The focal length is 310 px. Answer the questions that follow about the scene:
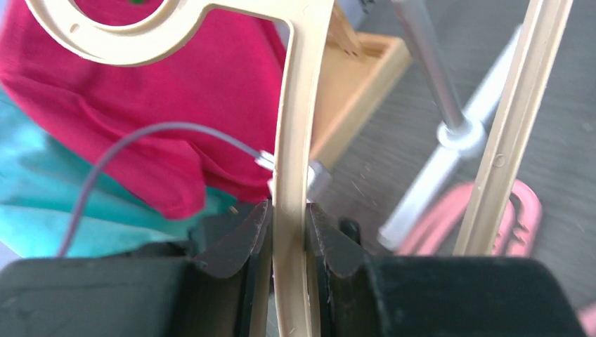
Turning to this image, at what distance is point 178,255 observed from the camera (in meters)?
0.28

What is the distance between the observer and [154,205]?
0.35 metres

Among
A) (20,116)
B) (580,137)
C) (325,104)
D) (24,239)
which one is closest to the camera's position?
(24,239)

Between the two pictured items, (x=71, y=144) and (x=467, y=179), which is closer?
(x=71, y=144)

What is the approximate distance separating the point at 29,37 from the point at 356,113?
1.423 feet

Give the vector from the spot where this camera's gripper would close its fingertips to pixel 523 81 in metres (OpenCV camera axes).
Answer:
(0.124, -0.066, 0.008)

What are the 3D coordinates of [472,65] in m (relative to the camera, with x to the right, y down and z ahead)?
(0.281, -0.168, 0.474)

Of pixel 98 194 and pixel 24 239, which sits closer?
pixel 24 239

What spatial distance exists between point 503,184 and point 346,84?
477mm

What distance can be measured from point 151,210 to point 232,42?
0.27m

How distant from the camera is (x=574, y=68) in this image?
386 millimetres

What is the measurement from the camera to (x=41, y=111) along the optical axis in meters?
0.29

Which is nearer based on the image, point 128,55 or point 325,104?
point 128,55

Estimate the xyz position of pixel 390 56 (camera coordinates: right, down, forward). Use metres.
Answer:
(0.165, -0.199, 0.519)

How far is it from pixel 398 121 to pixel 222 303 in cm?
50.4

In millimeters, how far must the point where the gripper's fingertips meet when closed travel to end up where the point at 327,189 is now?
391

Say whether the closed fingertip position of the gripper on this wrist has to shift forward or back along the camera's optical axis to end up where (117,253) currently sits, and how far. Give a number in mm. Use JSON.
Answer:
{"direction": "forward", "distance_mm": 136}

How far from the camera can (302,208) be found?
131 mm

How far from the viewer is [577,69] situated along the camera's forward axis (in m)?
0.38

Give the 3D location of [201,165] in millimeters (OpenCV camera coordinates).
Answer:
(-125, -9, 409)

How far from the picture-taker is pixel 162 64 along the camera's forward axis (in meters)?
0.37

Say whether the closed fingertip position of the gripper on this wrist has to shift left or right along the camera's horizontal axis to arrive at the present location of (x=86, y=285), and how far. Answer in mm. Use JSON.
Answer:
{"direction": "left", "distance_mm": 19}

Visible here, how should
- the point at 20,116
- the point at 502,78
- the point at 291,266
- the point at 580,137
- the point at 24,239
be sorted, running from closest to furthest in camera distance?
the point at 291,266 < the point at 24,239 < the point at 20,116 < the point at 580,137 < the point at 502,78

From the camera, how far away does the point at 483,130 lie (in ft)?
1.33

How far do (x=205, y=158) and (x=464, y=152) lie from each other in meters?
0.36

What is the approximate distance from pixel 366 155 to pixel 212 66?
0.28 m

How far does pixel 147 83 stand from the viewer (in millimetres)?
366
